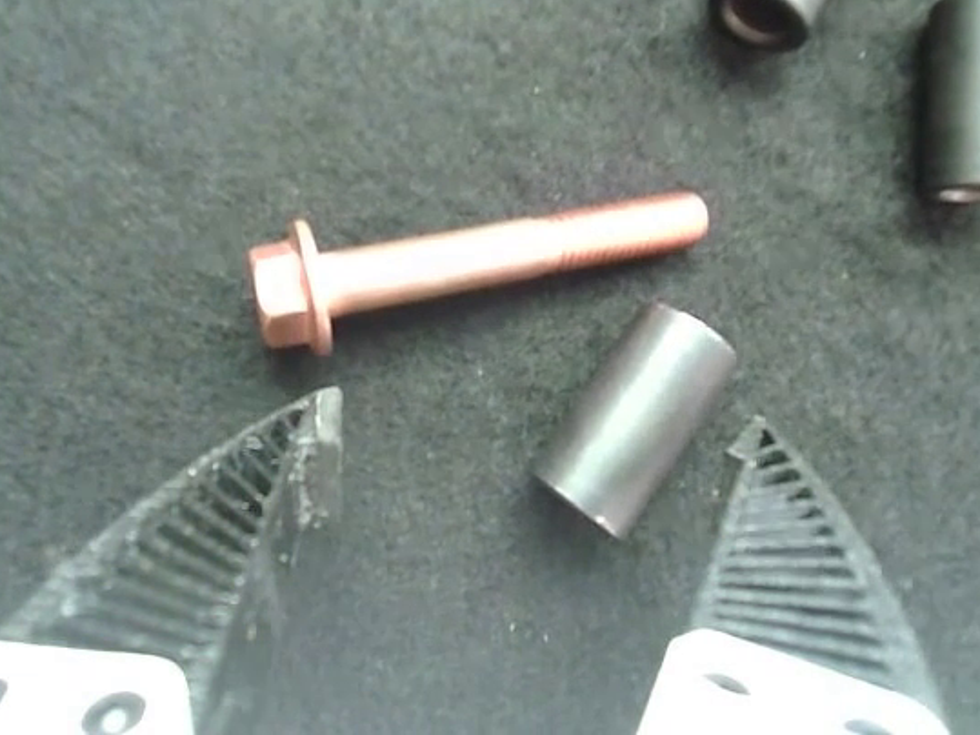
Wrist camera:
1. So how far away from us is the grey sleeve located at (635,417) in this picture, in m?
0.137 meters
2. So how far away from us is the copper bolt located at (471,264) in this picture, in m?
0.147 meters
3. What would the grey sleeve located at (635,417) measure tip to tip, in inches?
1.5 inches
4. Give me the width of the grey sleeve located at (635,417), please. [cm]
1.9 centimeters
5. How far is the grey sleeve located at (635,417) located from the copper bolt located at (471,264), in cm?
3.9 centimeters
